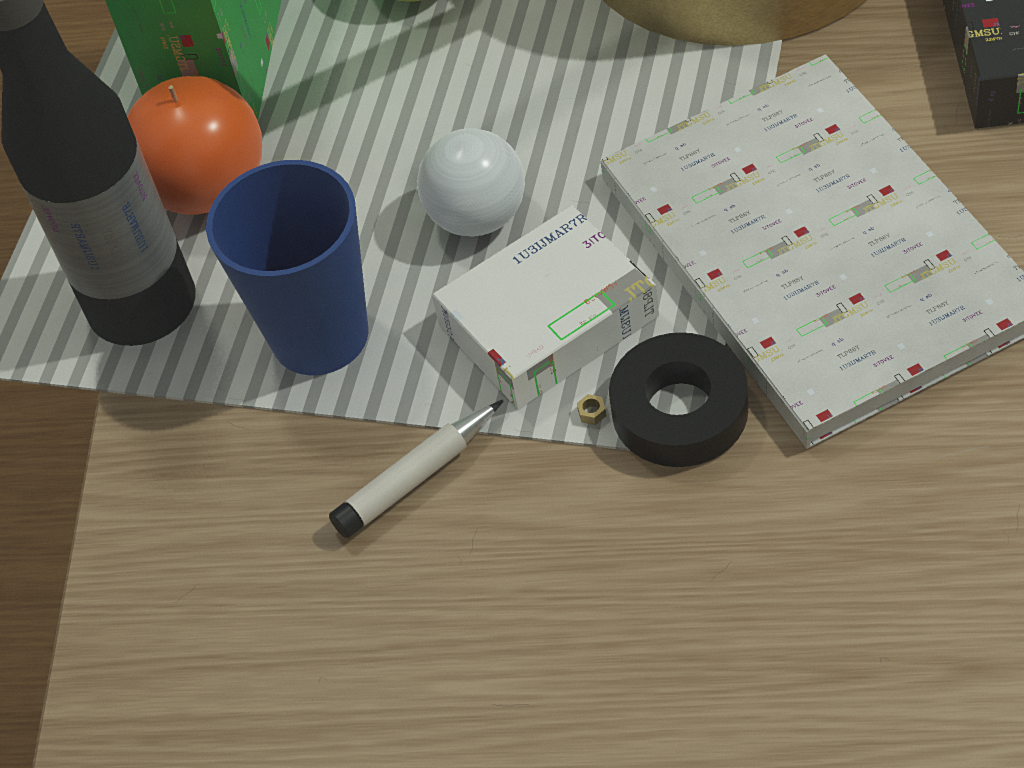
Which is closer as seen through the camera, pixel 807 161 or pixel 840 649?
pixel 840 649

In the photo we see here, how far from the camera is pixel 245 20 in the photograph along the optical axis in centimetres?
108.9

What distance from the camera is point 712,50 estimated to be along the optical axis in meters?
1.103

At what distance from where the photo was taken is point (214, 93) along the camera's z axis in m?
1.038

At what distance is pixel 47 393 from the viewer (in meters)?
2.051

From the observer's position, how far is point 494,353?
0.962m

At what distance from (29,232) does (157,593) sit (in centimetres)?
25.5

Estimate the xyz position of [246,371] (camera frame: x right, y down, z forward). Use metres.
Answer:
(-0.137, -0.006, 1.008)

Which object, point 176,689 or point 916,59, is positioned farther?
point 916,59

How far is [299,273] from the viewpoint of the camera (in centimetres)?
92.0

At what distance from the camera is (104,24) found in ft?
7.794

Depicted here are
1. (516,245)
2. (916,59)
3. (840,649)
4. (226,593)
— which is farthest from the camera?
(916,59)

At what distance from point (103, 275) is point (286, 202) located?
3.91 inches

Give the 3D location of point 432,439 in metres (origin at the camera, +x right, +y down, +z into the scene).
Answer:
(-0.039, 0.027, 0.951)

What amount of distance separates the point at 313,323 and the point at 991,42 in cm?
38.9

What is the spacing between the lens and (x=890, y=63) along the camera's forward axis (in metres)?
1.083

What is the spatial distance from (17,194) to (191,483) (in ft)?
4.405
